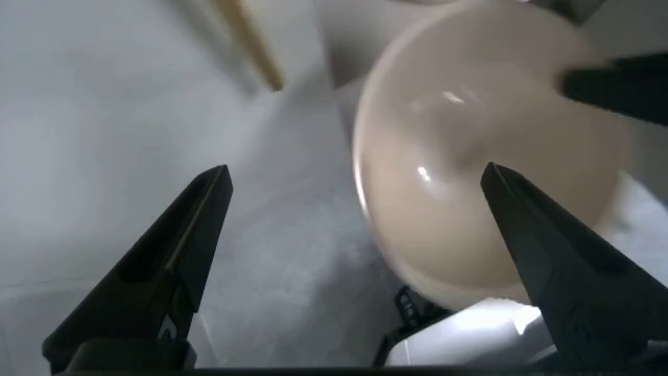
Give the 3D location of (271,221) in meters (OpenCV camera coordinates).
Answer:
(-0.124, 0.062, 0.706)

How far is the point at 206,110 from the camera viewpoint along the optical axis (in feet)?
0.771

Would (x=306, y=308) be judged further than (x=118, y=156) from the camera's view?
Yes

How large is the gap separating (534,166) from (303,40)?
0.159 meters

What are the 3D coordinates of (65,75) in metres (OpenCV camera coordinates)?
(-0.127, -0.055, 0.161)

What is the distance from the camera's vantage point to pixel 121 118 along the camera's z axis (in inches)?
8.01

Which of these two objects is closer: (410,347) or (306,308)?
(410,347)

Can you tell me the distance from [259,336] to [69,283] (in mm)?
359

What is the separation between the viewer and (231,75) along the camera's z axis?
213mm

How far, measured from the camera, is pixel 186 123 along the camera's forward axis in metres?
0.238

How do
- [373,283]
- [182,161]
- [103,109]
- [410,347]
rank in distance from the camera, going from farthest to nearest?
[373,283] → [410,347] → [182,161] → [103,109]

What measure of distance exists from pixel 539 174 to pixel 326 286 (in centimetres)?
56.1

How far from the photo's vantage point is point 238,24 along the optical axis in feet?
0.492

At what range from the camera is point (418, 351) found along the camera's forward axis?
1.456ft

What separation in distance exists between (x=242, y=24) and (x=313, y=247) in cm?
57.6

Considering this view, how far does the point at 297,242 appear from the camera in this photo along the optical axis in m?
0.699

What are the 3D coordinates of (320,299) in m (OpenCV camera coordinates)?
(-0.022, 0.215, 0.683)

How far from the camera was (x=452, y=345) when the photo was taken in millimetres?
444

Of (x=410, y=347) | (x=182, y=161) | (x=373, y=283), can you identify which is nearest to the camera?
(x=182, y=161)

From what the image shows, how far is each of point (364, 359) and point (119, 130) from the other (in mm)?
616

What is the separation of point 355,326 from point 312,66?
555 mm

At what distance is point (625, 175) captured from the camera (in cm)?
14.8
